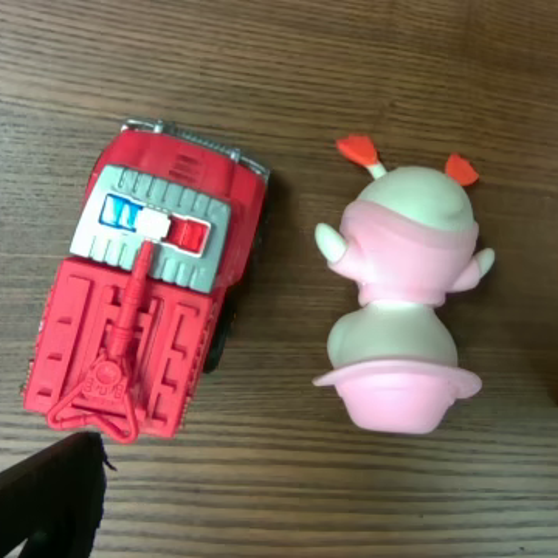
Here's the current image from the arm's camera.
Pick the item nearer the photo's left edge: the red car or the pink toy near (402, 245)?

the red car

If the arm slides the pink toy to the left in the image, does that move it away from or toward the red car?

toward

